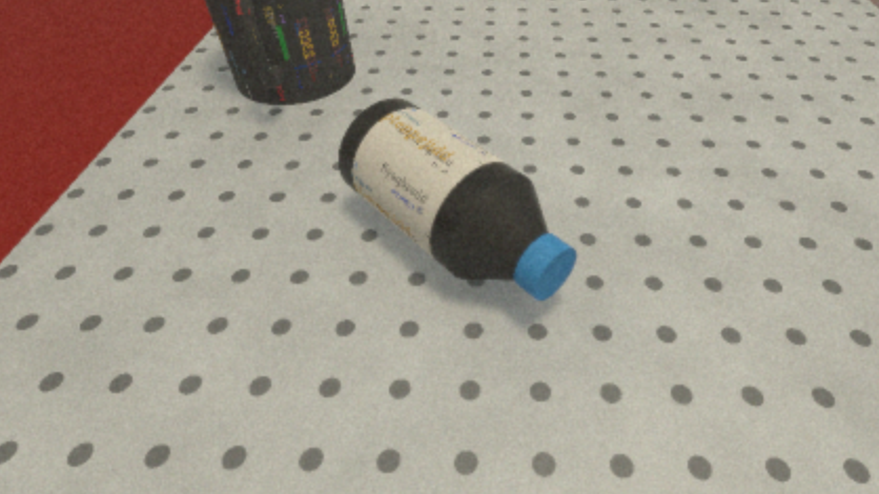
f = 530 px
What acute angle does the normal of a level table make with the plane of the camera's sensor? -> 47 deg
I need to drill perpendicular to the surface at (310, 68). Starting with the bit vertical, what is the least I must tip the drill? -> 90 deg
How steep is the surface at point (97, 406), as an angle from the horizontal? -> 0 deg
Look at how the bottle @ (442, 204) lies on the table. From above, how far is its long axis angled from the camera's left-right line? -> 50 deg
